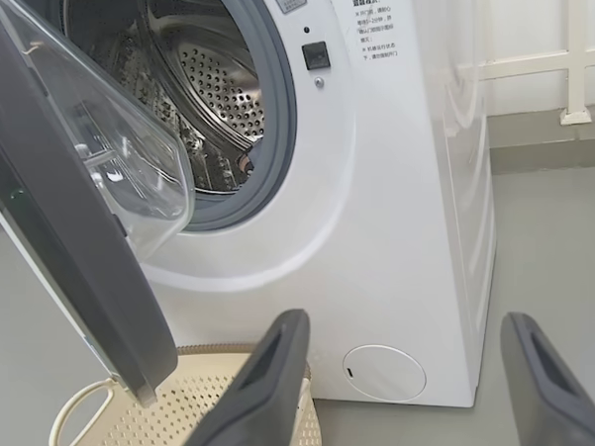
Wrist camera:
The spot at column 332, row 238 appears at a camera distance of 0.48m.
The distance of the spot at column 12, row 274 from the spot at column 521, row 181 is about 1.25m.
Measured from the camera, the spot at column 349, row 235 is 0.47m away.
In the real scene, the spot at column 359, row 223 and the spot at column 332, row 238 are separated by 0.04m, point to point.
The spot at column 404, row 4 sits 0.35m from the camera.
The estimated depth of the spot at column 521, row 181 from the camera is 1.00m.
